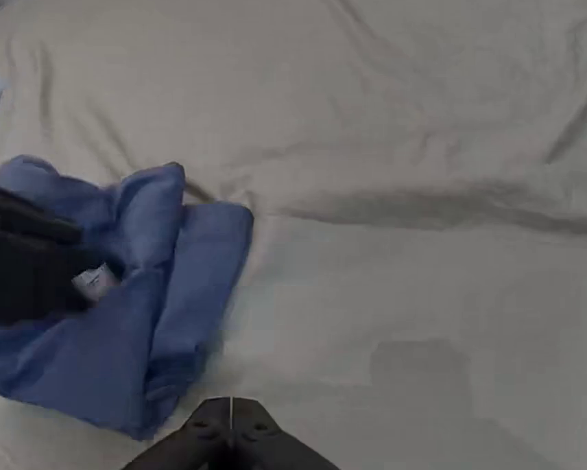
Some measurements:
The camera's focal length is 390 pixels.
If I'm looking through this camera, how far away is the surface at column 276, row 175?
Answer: Maybe 11.2 in.
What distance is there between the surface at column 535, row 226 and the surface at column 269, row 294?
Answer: About 7.0 in.
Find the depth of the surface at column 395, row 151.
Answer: Roughly 10.9 in.
